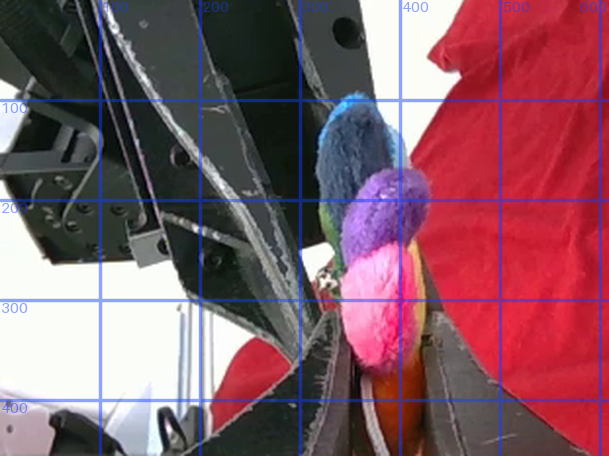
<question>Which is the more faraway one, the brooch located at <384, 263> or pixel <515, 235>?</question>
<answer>pixel <515, 235></answer>
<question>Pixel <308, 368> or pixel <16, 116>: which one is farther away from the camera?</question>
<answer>The more distant is pixel <16, 116>.</answer>
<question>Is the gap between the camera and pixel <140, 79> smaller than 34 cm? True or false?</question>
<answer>true</answer>
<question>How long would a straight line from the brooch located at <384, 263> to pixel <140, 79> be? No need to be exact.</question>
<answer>My estimate is 10 cm.</answer>
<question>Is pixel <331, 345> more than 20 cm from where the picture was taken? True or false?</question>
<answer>false</answer>
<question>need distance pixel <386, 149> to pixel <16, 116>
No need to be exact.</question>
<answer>Estimated: 26 cm.</answer>
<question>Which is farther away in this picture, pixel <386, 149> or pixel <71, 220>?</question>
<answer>Pixel <71, 220> is the more distant one.</answer>
